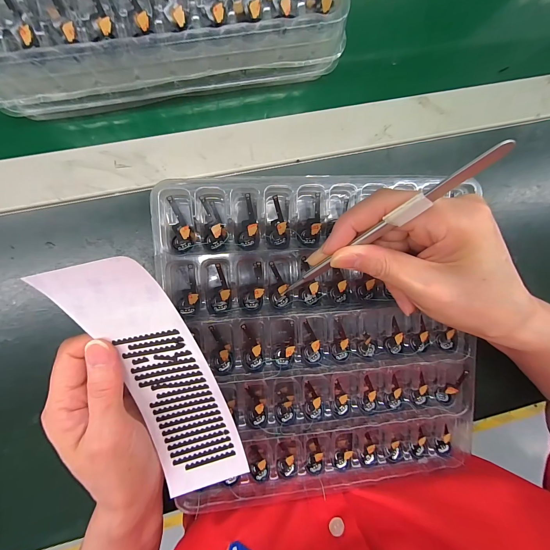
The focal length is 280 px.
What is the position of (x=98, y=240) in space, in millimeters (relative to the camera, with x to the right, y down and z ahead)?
(-151, -30, 236)

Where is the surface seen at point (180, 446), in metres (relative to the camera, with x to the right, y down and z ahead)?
(-0.071, 0.129, 0.208)

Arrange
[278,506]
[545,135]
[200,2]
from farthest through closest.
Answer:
[545,135] → [278,506] → [200,2]

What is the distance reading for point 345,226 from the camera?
158 millimetres

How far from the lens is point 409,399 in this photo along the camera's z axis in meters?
0.247

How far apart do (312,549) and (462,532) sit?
4.07 inches

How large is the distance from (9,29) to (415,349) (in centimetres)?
36.9

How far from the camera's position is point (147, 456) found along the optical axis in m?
0.187

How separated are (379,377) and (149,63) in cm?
29.3

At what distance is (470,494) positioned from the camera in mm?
208

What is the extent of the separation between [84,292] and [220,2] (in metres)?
0.204

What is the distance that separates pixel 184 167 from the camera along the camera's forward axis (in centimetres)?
23.9

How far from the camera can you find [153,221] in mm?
192

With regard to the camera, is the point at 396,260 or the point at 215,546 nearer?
the point at 396,260

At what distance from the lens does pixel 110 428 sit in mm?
166

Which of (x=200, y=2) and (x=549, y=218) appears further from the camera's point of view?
(x=549, y=218)

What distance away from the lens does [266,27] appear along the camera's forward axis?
0.625 feet

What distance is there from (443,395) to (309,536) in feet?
0.527

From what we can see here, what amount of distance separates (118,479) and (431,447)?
257 mm

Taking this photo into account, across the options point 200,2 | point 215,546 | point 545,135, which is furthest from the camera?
point 545,135

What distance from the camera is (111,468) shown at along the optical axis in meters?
0.167

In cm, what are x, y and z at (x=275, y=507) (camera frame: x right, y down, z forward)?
(0.0, 19.5, 23.2)

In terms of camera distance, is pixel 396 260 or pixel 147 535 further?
pixel 147 535
